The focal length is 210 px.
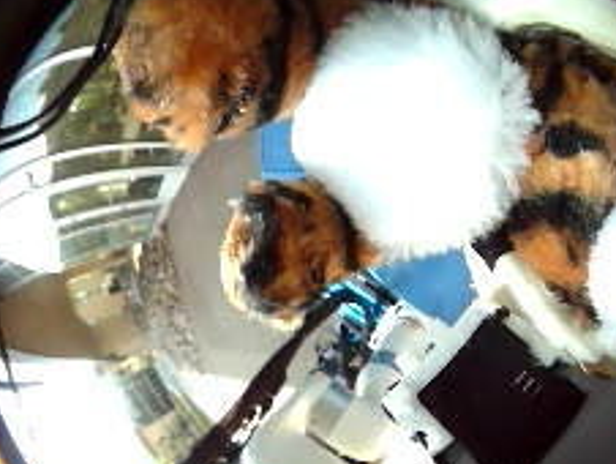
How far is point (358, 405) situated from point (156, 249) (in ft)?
17.502

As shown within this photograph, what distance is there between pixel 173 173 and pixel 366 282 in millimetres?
2993

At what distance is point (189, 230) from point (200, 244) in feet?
1.221

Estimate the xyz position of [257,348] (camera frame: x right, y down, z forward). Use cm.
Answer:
(-71.2, 149.0, 247.1)

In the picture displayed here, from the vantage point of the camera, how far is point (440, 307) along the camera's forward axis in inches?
13.74

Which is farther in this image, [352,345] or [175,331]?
[175,331]

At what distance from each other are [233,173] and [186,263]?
7.076ft

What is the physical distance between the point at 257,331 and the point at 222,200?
61.61 inches

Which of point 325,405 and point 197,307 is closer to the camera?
point 325,405

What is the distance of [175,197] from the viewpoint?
10.235ft

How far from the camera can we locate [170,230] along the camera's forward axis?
3585mm

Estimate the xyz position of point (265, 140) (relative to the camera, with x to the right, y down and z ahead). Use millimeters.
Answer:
(-218, -452, 1002)

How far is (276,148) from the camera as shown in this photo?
0.967 meters

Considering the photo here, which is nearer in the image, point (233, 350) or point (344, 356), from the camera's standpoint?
point (344, 356)

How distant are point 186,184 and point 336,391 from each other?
3.181m

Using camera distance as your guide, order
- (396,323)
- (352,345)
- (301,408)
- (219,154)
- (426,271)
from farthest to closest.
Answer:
1. (219,154)
2. (352,345)
3. (396,323)
4. (426,271)
5. (301,408)

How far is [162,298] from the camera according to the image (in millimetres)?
4673

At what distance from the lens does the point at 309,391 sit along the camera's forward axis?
269 millimetres

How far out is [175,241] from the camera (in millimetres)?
3477

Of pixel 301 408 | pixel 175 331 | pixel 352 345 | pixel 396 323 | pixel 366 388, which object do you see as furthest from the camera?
pixel 175 331

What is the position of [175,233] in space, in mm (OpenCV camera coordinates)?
(-2335, -24, 3404)

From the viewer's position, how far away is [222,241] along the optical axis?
7.744 feet

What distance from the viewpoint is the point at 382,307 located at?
18.75 inches
